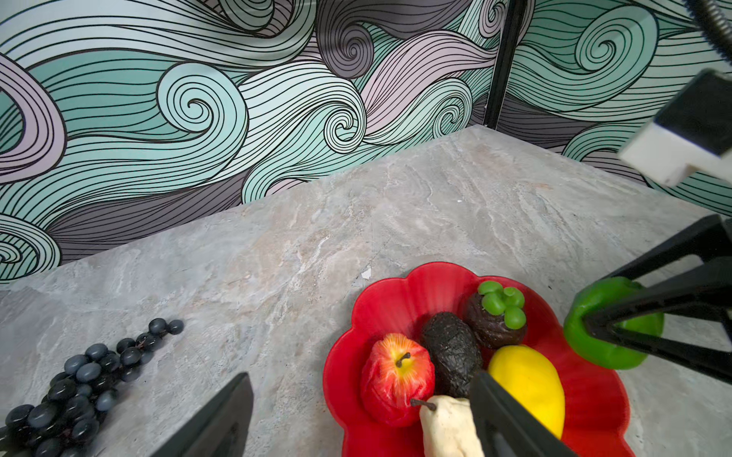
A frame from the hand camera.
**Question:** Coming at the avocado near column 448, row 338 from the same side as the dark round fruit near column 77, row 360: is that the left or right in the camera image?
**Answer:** left

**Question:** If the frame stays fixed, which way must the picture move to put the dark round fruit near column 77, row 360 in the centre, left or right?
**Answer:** right

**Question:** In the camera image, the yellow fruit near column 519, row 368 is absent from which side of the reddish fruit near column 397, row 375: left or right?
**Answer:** left

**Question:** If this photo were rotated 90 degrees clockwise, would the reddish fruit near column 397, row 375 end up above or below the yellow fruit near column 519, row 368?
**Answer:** above

